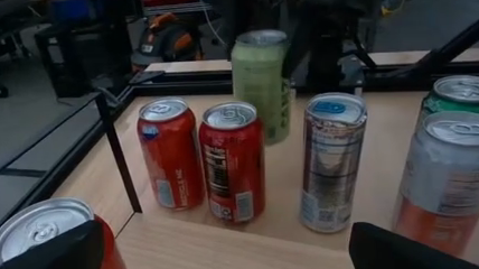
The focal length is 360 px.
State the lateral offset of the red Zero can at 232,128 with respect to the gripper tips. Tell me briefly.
2.0 centimetres to the right or so.
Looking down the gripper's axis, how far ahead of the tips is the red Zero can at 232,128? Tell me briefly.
The red Zero can at 232,128 is 23.8 centimetres ahead.
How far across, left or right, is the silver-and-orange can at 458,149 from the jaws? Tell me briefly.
Looks like 18.6 centimetres to the right.
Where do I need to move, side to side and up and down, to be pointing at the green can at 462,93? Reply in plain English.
22.5 centimetres to the right and 1.6 centimetres up in the end effector's frame.
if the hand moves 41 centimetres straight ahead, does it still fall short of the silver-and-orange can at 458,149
Nope
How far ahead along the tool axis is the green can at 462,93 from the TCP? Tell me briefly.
23.0 centimetres in the pointing direction.
